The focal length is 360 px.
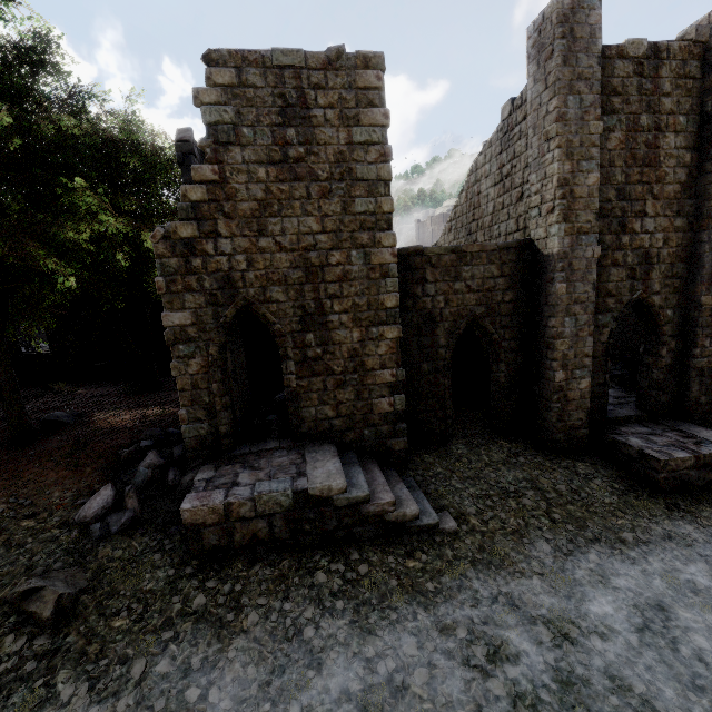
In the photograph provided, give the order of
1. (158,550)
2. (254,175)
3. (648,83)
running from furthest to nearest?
(648,83)
(254,175)
(158,550)

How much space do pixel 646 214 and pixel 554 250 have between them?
3407mm

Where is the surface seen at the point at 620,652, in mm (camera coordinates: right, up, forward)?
(4578, -5137, 6168)

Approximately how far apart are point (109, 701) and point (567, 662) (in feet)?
23.8

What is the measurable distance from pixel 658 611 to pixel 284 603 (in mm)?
7182

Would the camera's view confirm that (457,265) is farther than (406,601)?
Yes

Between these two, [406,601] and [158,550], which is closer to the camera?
[406,601]

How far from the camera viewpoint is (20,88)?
932 centimetres

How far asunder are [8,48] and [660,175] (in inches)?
728

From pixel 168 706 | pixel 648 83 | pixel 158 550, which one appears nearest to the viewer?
pixel 168 706

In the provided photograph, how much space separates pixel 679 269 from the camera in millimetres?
11383

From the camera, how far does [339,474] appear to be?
811cm

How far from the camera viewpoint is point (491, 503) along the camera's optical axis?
933 cm

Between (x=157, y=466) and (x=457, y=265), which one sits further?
(x=457, y=265)

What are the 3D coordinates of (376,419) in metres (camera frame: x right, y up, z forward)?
(0.59, -1.84, 10.24)

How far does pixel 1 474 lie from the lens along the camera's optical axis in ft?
31.4

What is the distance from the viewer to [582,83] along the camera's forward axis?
959 cm

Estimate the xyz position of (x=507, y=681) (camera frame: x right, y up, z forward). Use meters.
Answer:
(2.43, -5.21, 5.70)

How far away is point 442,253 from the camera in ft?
35.9

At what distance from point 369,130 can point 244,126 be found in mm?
3039

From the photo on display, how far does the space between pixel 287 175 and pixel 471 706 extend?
35.7ft

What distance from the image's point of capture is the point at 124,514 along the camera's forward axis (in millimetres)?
8258

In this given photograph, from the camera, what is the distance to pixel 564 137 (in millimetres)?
9766
